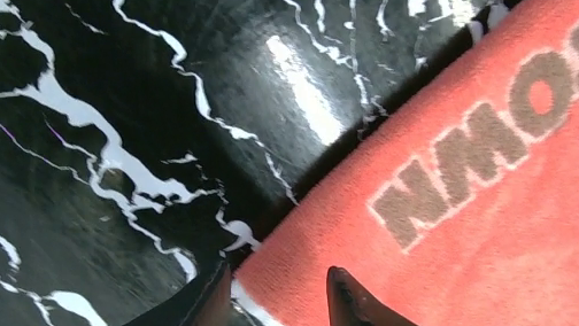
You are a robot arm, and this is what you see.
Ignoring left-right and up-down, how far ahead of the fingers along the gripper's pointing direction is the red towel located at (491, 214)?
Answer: 4.0 centimeters ahead.
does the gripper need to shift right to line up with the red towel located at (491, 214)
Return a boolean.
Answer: True
